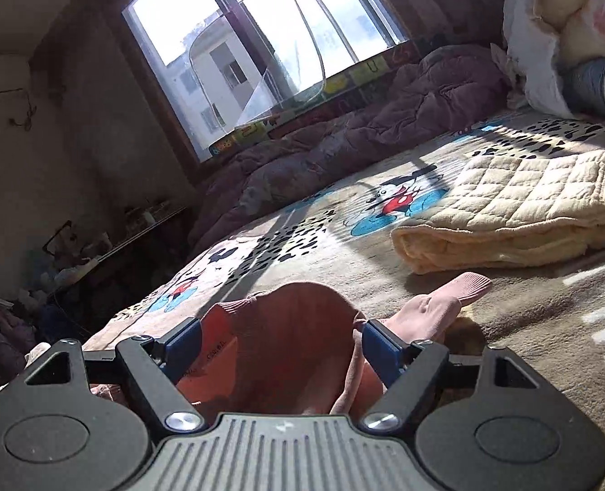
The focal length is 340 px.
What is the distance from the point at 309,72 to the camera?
149.0 cm

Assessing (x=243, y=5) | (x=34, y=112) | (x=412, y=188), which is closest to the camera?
(x=412, y=188)

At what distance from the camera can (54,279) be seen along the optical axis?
4.131ft

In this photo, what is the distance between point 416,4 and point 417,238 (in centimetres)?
145.9

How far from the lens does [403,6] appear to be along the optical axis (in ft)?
4.009

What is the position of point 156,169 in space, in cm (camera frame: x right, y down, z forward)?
(-89.1, -47.0, 188.9)

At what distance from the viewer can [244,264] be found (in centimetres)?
77.8

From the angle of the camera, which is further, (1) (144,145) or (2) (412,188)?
(1) (144,145)

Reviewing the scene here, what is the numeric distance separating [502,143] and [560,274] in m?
0.523

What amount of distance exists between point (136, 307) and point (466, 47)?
1.565 meters

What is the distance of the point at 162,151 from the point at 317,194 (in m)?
1.189

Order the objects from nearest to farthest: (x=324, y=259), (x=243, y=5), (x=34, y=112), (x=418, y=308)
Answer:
(x=418, y=308) → (x=324, y=259) → (x=243, y=5) → (x=34, y=112)

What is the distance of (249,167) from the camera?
153.7cm

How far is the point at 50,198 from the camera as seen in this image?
1667 millimetres

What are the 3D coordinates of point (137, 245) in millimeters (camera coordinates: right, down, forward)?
(-997, -3, 1872)

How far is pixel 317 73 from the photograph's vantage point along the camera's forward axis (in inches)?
57.35

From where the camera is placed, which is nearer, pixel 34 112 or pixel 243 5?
pixel 243 5

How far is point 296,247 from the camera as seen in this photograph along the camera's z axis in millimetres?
687

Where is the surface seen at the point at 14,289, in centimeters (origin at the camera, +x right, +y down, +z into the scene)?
(-154.6, 24.0, 130.9)

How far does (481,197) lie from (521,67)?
2.491ft

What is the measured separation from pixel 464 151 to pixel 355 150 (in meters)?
0.568

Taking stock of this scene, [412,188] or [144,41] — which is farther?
[144,41]

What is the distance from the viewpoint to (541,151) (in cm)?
45.0
